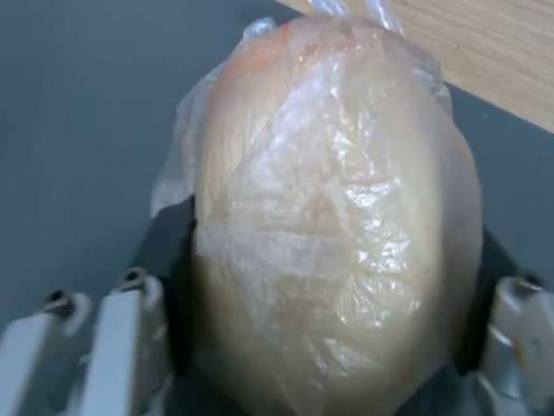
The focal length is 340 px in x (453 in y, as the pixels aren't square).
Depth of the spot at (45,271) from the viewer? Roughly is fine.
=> 0.11 metres
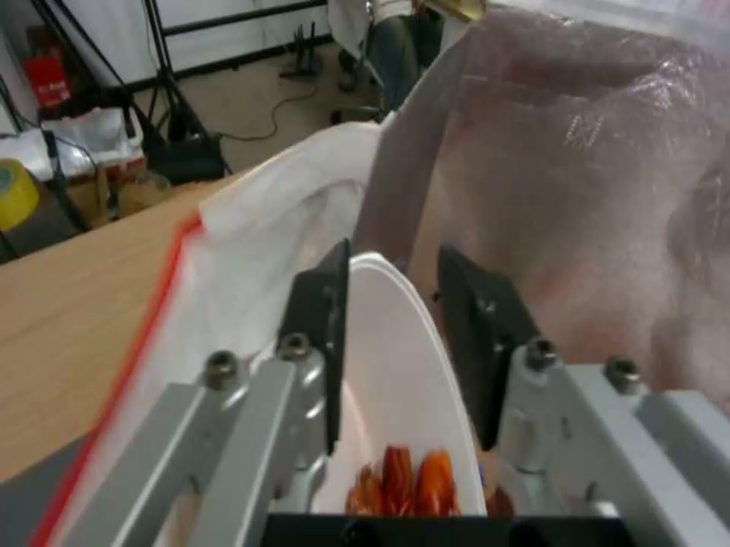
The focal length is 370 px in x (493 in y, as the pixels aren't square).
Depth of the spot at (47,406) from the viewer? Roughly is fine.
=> 0.39 metres
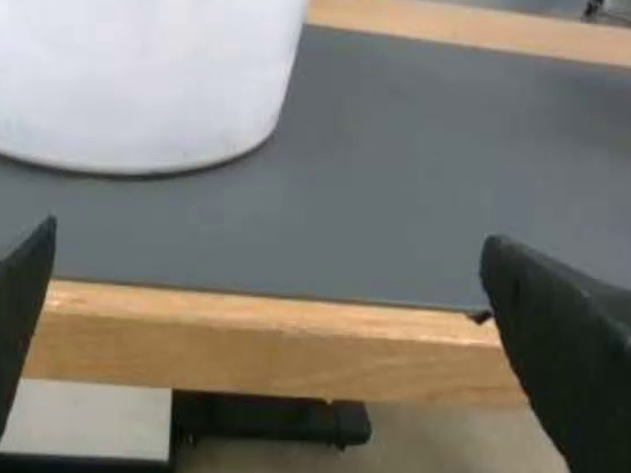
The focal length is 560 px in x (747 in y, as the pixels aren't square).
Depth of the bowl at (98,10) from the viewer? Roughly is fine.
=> 0.20 metres
